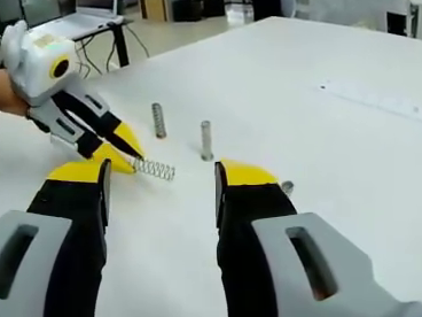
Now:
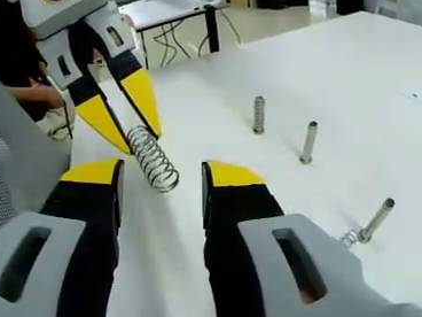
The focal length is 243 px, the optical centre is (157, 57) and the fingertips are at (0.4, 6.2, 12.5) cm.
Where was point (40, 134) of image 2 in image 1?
out of view
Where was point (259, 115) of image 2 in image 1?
[158, 121]
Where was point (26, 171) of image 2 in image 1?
out of view
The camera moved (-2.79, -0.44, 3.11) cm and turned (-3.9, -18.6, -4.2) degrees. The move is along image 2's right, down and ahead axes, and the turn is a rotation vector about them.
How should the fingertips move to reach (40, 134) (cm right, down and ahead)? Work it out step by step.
Match in image 1: out of view, so can't triangulate
Depth ≈ 32.0 cm
Right of the camera ≈ -17.5 cm
Down from the camera ≈ 11.6 cm
From the fingertips = (right, down, depth) − fingertips = (-17.5, 11.6, 32.0) − (0.4, 6.2, 12.5) = (-17.9, 5.4, 19.5) cm
Between the fingers? no
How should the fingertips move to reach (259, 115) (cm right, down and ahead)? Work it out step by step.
Match in image 1: (158, 121)
Lens distortion: too large to triangulate
Depth ≈ 30.7 cm
Right of the camera ≈ 14.0 cm
Down from the camera ≈ 8.0 cm
From the fingertips = (right, down, depth) − fingertips = (14.0, 8.0, 30.7) − (0.4, 6.2, 12.5) = (13.6, 1.8, 18.2) cm
Between the fingers? no
